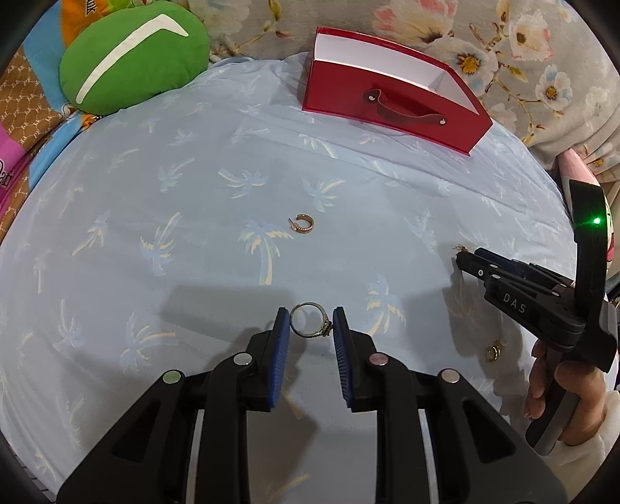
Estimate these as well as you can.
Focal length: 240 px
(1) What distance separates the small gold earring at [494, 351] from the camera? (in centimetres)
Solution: It's about 16 cm away.
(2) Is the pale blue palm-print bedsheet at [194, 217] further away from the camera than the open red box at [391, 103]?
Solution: no
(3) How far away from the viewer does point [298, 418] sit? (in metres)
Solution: Point [298, 418] sits about 0.12 m away.
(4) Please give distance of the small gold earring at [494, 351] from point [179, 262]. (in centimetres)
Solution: Looks like 28 cm.
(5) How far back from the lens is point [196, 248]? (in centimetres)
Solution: The depth is 17 cm.
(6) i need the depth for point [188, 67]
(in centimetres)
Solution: Maybe 36 cm.
